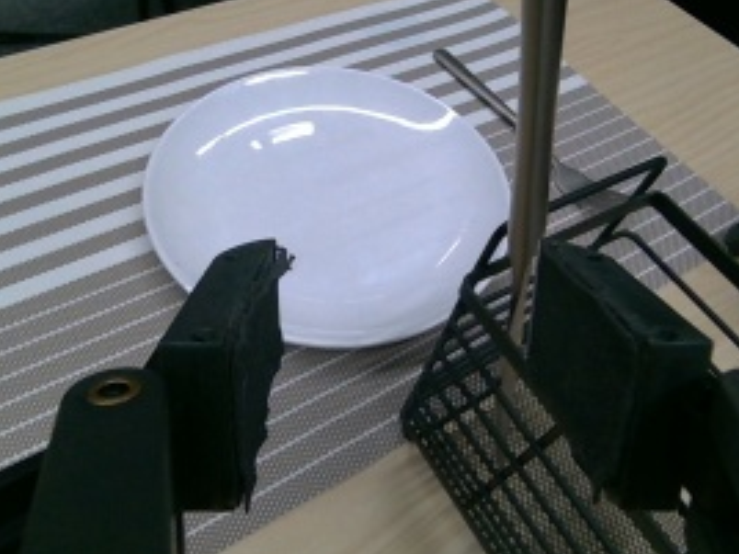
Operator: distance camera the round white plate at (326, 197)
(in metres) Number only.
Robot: 0.340
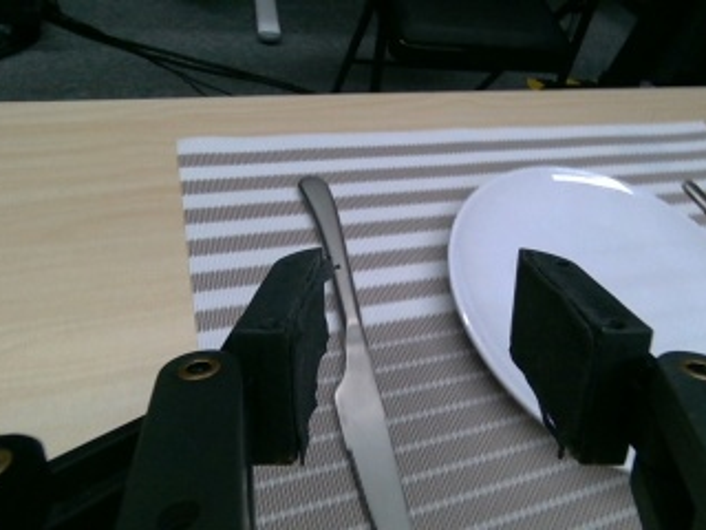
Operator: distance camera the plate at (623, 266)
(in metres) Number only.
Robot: 0.289
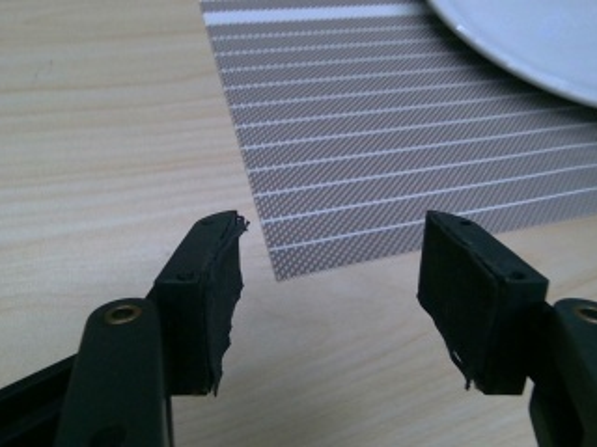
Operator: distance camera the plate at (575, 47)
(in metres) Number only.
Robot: 0.242
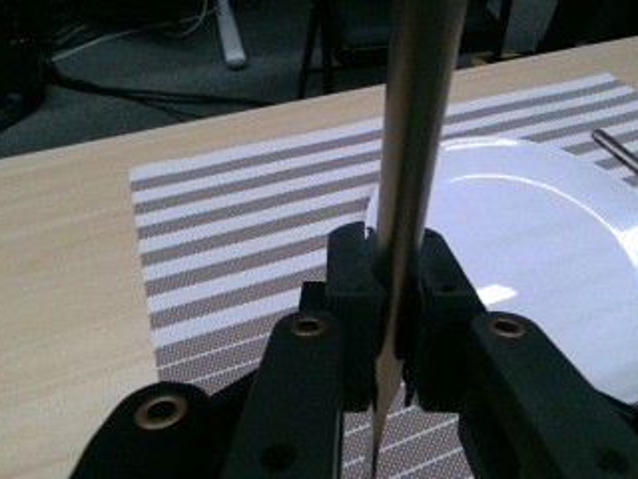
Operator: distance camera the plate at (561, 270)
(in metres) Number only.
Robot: 0.259
